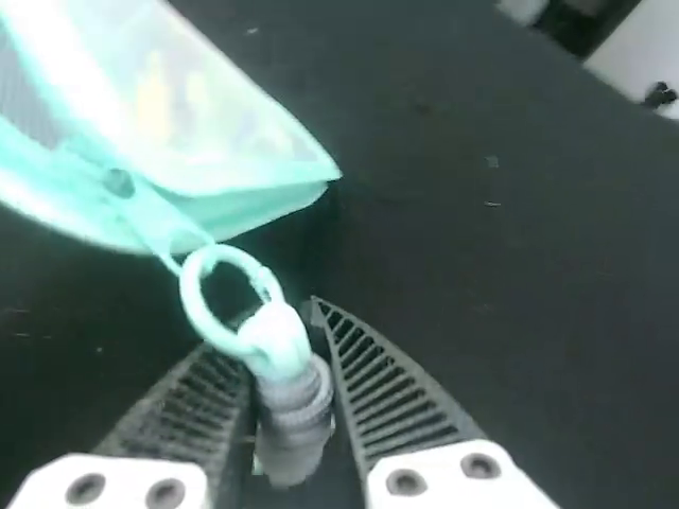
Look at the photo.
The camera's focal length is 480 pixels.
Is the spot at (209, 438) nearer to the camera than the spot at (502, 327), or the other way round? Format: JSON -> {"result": "spot at (209, 438)"}
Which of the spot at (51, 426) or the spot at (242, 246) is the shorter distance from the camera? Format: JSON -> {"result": "spot at (51, 426)"}
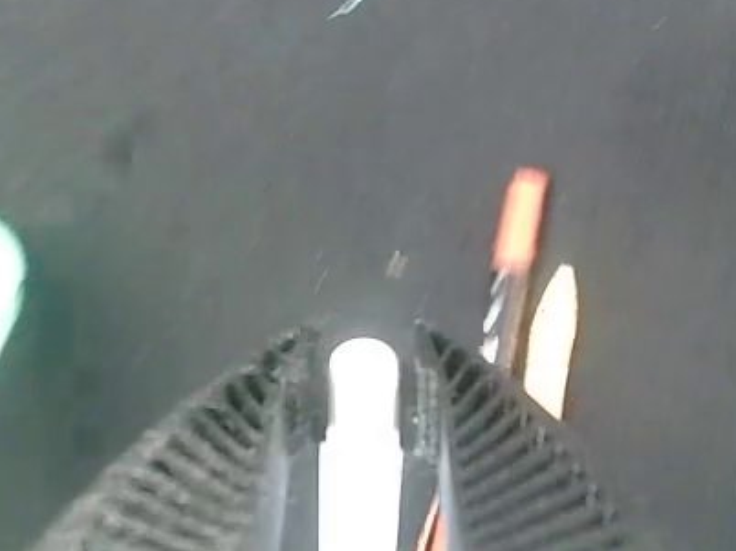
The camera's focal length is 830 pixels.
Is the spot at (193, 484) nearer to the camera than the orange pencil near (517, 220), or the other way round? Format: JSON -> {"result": "spot at (193, 484)"}
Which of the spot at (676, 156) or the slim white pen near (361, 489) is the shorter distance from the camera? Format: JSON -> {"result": "slim white pen near (361, 489)"}
